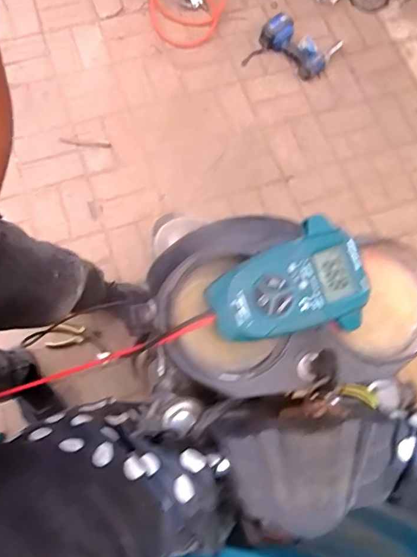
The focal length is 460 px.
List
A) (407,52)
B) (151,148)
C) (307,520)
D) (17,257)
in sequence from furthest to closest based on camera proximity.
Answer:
1. (407,52)
2. (151,148)
3. (17,257)
4. (307,520)

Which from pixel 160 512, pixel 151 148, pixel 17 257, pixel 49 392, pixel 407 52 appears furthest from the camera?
pixel 407 52

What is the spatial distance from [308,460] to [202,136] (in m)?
1.327

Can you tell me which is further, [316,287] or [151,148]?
[151,148]

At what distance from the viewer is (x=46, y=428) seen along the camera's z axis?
0.370 m

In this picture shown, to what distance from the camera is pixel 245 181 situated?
1454 mm

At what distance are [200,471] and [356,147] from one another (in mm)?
1402

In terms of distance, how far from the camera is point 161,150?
1457mm

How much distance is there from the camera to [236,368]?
32.2cm

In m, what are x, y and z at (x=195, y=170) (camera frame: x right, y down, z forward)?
(-0.044, -0.340, 1.451)

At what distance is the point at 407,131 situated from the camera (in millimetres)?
1541

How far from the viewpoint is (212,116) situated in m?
1.541

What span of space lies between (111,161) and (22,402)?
2.484ft

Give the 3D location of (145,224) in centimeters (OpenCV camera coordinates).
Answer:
(-19.1, -16.1, 136.5)

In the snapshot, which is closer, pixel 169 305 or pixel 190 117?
pixel 169 305

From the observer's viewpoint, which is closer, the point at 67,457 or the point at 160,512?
the point at 160,512

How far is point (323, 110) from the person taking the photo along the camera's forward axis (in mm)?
1560

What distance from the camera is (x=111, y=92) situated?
1518 mm

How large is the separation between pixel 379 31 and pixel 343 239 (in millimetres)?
1632

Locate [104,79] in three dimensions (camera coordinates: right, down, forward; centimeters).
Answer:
(-35.2, -67.0, 153.7)

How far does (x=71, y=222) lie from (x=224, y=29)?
88.9 centimetres

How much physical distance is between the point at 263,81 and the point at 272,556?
147.5 centimetres

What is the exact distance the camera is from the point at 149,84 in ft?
5.091
